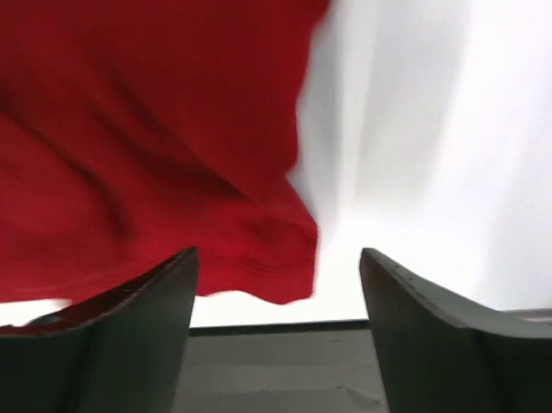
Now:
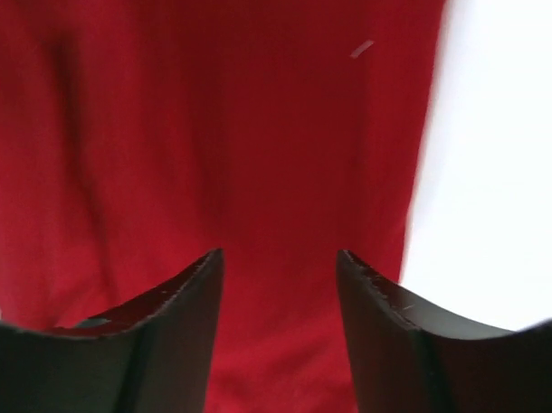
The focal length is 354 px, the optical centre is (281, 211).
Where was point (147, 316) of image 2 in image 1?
on the gripper
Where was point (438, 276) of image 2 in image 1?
out of view
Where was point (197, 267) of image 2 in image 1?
on the gripper
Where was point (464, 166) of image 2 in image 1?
out of view
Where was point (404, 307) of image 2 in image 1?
on the gripper
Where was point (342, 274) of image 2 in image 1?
on the gripper
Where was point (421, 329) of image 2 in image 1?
on the gripper
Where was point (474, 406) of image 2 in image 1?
on the gripper
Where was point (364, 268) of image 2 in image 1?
on the gripper
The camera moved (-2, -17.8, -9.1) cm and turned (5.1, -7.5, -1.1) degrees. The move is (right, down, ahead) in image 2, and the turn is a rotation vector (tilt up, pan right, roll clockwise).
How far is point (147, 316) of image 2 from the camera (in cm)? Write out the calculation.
Same point in image 1: it moves with the camera, so can't triangulate
Depth by eye ≈ 7.8 cm
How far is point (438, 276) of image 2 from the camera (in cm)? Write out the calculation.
Same point in image 1: out of view, so can't triangulate
Depth by eye ≈ 17.8 cm
